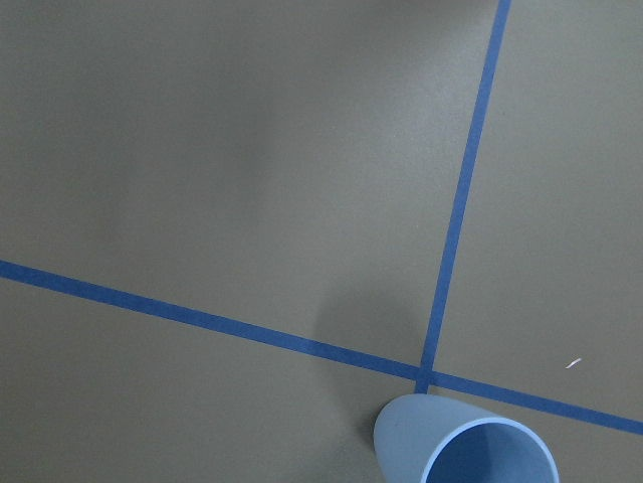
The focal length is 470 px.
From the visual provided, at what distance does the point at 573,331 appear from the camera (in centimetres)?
36.8

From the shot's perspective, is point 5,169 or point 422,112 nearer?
point 5,169

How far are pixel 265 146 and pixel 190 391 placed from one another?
0.569 ft

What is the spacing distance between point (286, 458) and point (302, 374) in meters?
0.056

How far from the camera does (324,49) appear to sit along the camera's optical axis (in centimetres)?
34.3

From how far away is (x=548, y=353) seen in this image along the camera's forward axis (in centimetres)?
36.2

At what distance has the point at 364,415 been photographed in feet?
1.079

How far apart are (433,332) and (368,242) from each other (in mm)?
83

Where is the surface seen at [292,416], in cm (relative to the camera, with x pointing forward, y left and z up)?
(31.9, 2.0, -11.7)

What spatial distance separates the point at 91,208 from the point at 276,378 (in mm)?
165

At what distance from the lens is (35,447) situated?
0.285 meters

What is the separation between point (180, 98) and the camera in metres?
0.319

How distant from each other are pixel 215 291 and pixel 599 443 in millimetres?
320

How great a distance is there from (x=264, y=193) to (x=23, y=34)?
186 millimetres

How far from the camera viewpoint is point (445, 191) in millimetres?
355

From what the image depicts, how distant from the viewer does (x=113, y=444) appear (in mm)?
294

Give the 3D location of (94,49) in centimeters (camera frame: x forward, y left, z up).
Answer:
(31.0, 15.1, 12.9)

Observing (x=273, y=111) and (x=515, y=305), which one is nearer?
(x=273, y=111)

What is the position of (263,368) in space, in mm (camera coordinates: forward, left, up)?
(317, 40, -84)

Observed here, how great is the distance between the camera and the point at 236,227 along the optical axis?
12.62 inches

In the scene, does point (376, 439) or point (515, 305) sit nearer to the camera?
point (376, 439)
